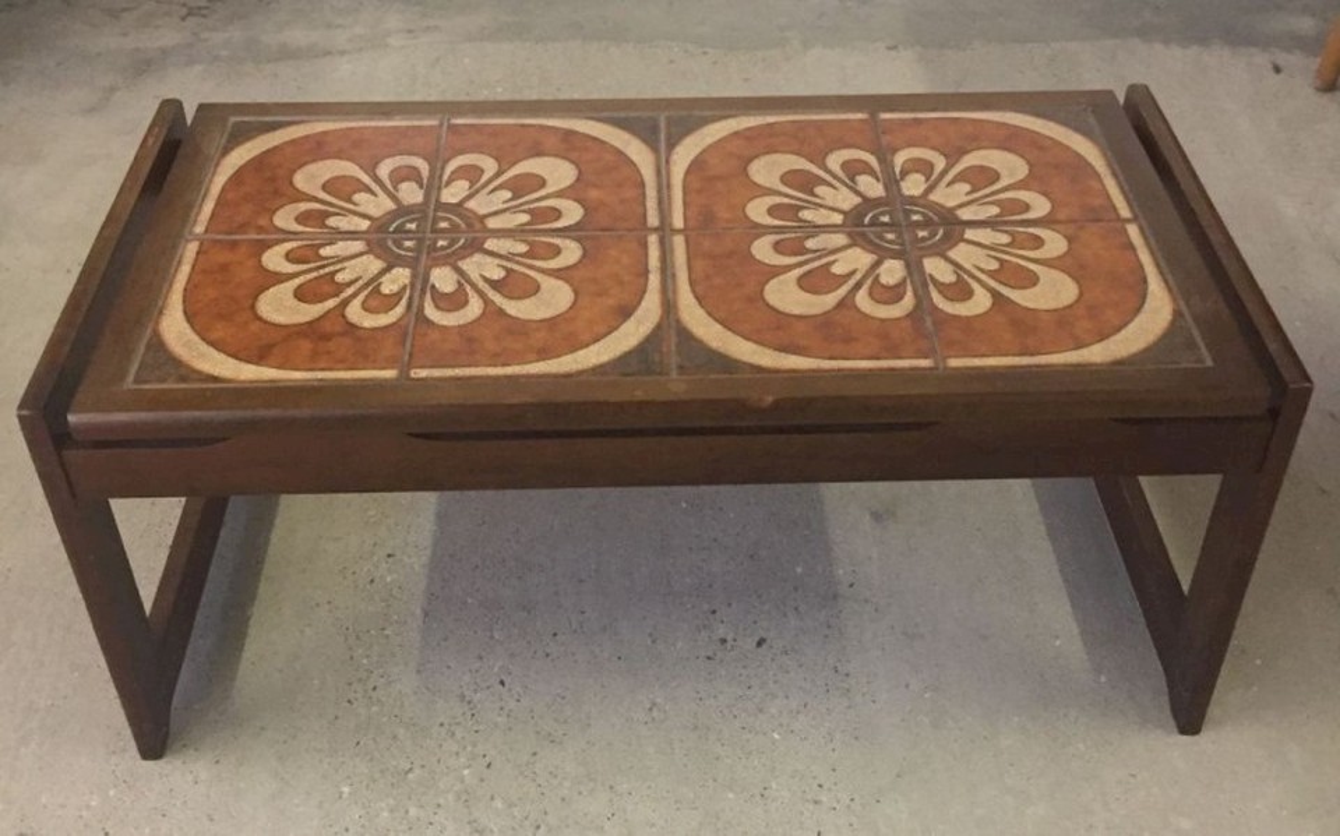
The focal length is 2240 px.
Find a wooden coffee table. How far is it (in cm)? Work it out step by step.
Location: (655, 321)
Edges: (59, 331), (1270, 321)
Apparent span = √((1270 − 59)² + (331 − 321)²) = 1211 px
Physical span ≈ 94.4 cm
Distance from the camera = focal length × physical span ÷ apparent span = 2240 × 94.4 ÷ 1211 = 174.6 cm
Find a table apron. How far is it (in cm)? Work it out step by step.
Location: (665, 458)
Edges: (70, 466), (1268, 441)
Apparent span = √((1268 − 70)² + (466 − 441)²) = 1198 px
Physical span ≈ 89.6 cm
Distance from the camera = focal length × physical span ÷ apparent span = 2240 × 89.6 ÷ 1198 = 167.5 cm
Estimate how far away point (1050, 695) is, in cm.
189.1
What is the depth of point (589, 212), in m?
1.84
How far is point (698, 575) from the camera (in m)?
2.01
